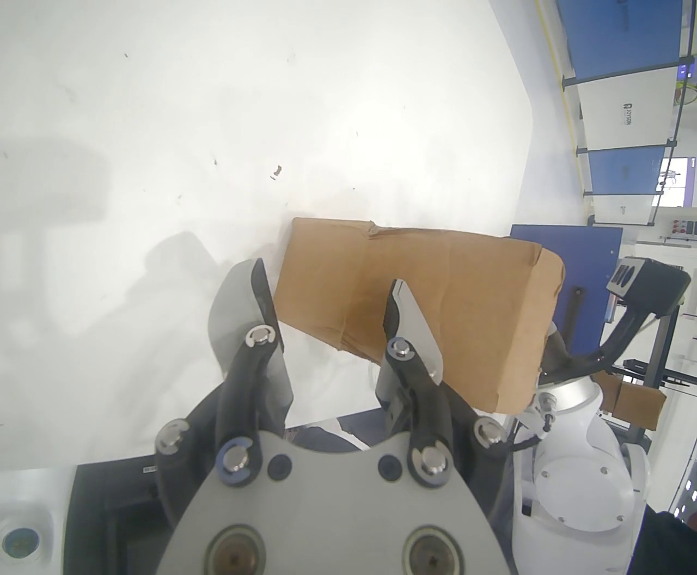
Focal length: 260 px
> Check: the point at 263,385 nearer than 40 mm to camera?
No.
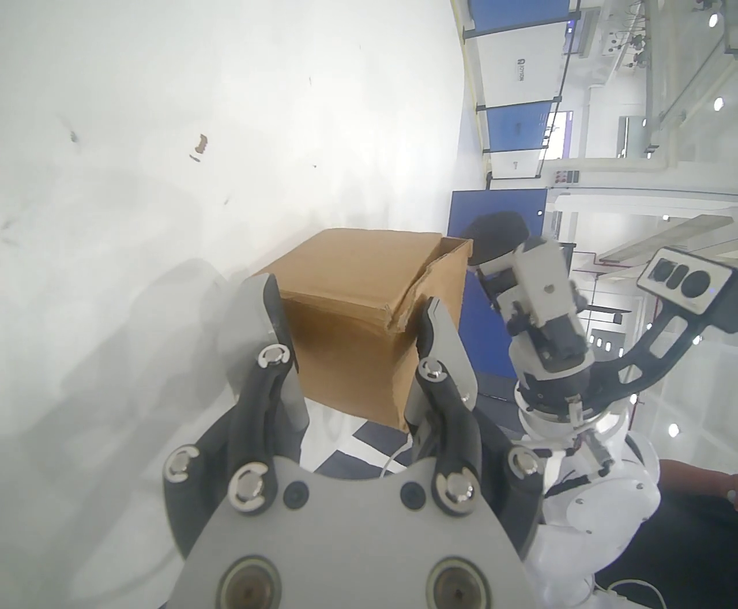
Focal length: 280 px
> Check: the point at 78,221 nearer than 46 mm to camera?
No.
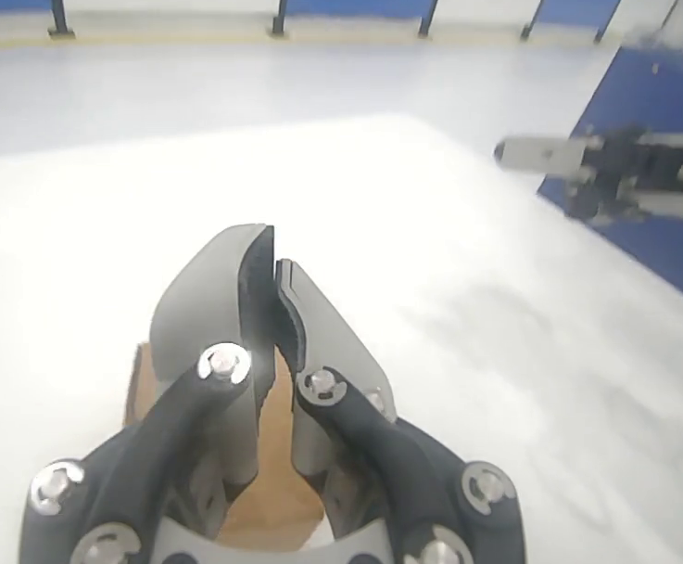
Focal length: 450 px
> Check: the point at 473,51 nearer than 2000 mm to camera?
No.
